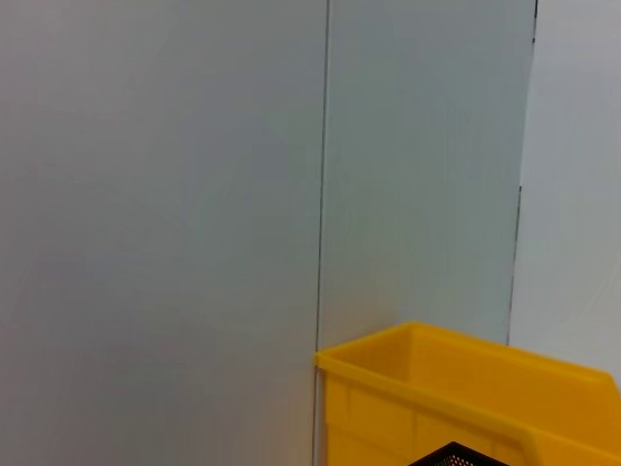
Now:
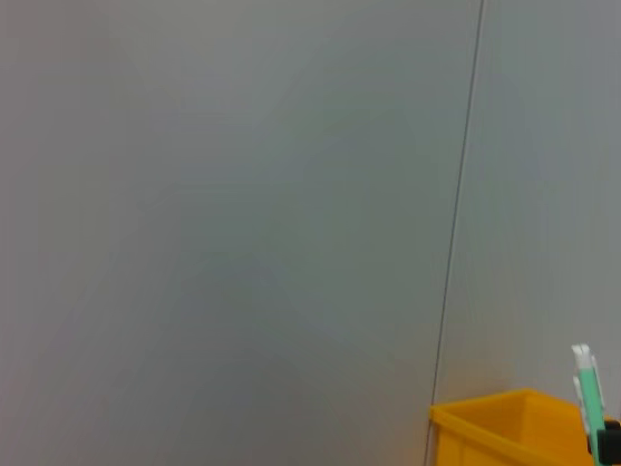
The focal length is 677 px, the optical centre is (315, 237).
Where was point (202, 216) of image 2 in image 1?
[19, 176]
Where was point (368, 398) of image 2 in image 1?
[246, 354]
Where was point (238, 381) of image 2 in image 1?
[90, 357]
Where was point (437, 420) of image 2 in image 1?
[322, 366]
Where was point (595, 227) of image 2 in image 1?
[471, 155]
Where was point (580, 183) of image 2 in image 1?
[453, 110]
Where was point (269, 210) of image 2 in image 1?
[105, 162]
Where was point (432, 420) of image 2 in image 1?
[317, 366]
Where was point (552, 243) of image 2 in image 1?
[429, 174]
